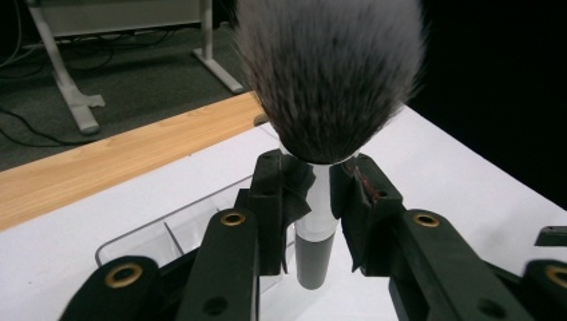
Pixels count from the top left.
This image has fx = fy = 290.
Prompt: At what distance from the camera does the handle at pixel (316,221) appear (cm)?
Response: 9.3 centimeters.

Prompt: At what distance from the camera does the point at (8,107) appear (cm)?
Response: 126.8 centimeters.

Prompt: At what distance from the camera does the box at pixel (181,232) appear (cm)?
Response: 20.9 centimeters.

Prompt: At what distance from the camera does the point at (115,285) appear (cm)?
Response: 5.4 centimeters.

